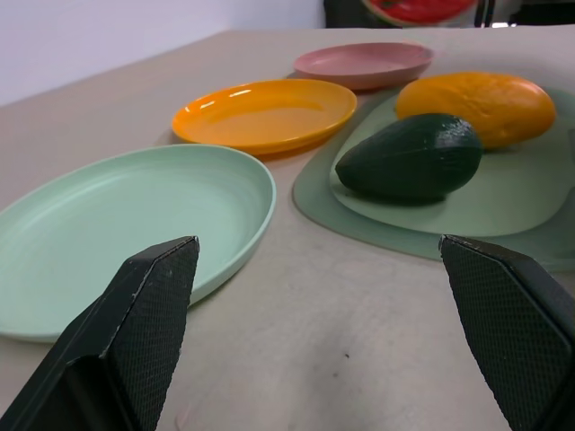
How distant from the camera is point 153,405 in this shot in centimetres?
7.1

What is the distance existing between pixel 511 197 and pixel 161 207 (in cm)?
23.8

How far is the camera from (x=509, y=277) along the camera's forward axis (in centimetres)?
7.0

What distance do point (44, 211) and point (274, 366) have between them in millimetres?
209

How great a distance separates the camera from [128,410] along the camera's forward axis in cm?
6.2

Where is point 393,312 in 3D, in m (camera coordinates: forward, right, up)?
(0.171, 0.051, -0.046)

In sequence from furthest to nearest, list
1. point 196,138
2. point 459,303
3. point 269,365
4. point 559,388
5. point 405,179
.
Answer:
point 196,138, point 405,179, point 269,365, point 459,303, point 559,388

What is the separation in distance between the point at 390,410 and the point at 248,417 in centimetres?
5.5

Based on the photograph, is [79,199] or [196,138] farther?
[196,138]

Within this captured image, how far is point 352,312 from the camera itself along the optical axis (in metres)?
0.174

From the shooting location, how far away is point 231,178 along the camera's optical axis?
0.273 metres

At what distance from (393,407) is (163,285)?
10.8 cm

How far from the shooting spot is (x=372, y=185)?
22.2 cm

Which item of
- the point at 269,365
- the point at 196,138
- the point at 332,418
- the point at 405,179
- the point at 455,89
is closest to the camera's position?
the point at 332,418

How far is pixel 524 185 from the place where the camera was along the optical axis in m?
0.232

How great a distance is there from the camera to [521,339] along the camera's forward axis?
6.7cm

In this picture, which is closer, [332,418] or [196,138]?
[332,418]

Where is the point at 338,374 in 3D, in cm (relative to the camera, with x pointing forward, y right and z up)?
(14.9, 2.2, -6.7)

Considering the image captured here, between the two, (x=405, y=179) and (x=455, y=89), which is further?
(x=455, y=89)

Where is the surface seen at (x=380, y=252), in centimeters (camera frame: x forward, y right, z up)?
(20.5, 5.4, -2.1)

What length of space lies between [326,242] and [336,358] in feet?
0.252

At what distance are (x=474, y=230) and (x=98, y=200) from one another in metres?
0.265

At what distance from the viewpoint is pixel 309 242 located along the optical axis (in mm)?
218
